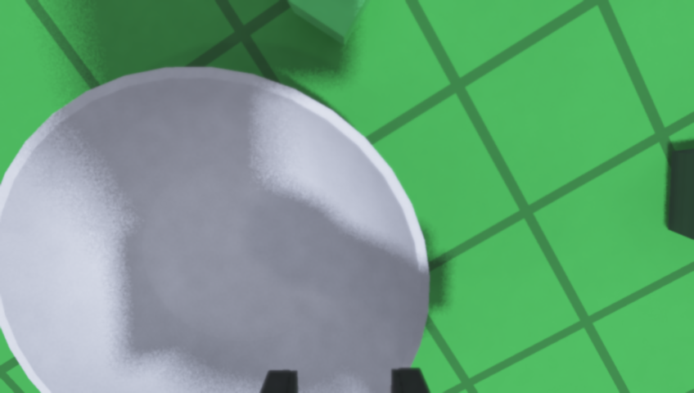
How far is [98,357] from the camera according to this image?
15.6 centimetres

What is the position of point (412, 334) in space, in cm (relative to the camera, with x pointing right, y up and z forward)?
(2.2, -4.6, 13.7)

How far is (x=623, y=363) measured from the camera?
183 millimetres

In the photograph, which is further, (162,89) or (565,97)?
(565,97)

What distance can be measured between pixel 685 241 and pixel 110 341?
0.24 meters

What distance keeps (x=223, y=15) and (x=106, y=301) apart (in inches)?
4.66

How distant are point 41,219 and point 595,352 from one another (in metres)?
0.23

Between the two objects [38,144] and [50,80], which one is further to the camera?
[50,80]

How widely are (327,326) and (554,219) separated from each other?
103mm

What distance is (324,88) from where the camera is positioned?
15.6 centimetres

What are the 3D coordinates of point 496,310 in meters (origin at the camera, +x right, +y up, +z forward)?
(0.065, -0.049, 0.178)

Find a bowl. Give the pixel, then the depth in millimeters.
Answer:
(207, 243), 166 millimeters

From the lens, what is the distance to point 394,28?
15.1cm

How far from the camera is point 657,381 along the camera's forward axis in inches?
7.31

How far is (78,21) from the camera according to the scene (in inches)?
5.94

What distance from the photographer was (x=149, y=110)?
0.13m

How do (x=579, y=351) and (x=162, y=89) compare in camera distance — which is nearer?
(x=162, y=89)

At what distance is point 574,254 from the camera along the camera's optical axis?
172mm
